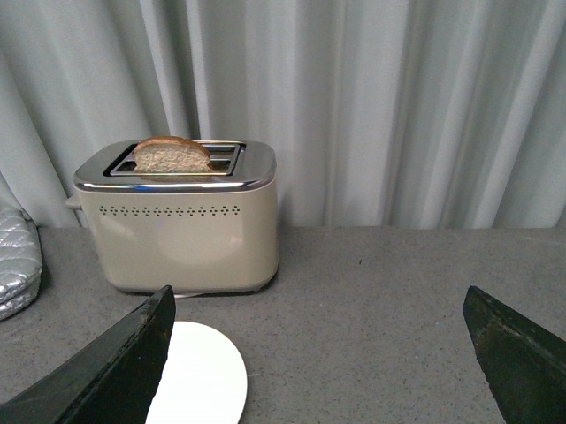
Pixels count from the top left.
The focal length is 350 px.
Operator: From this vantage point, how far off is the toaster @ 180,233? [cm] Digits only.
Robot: 44
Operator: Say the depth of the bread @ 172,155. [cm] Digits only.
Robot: 42
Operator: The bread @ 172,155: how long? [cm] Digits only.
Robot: 9
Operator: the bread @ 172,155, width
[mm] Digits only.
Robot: 47
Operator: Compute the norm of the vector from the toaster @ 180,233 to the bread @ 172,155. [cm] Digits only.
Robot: 10
